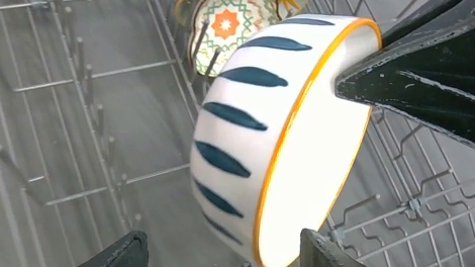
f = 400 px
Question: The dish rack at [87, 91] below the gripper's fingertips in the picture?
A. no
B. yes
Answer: A

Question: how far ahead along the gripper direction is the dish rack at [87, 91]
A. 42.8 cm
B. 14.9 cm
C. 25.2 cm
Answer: C

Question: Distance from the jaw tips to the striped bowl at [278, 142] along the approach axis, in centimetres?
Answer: 0.6 cm

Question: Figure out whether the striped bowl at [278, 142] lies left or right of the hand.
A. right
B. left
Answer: A

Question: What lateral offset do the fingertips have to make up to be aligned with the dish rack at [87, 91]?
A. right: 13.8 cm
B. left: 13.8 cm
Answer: B

